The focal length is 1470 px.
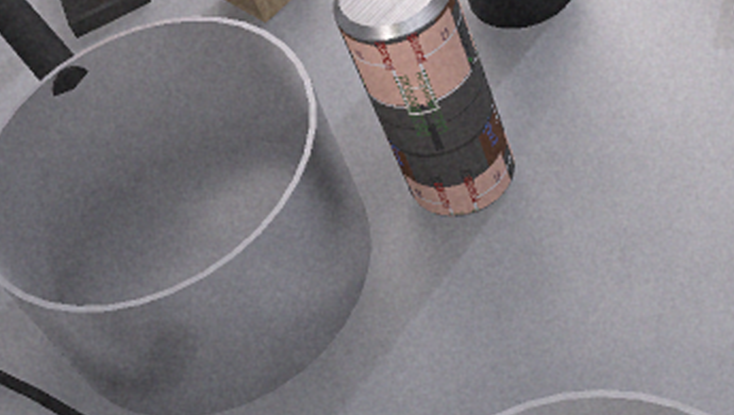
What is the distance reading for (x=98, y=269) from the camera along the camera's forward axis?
2.467 feet

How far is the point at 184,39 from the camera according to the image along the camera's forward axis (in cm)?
71.9

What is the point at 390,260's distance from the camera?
2.320 ft

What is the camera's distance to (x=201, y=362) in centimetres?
64.9

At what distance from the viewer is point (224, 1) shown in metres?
0.857

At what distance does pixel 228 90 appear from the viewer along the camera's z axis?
74.5cm

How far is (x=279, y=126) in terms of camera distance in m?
0.754

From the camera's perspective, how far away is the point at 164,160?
782 mm

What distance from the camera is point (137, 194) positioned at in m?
0.776
